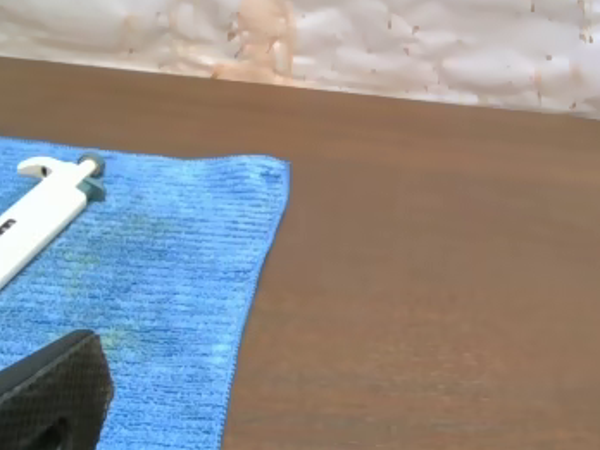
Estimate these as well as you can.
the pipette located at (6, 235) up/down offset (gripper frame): Down: 11.3 centimeters.
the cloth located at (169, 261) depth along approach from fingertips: 20.8 centimeters.
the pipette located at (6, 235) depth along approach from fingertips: 18.8 centimeters.
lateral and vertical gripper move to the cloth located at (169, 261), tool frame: Left: 13.7 centimeters, down: 14.2 centimeters.
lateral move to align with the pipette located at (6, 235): Left: 22.4 centimeters.
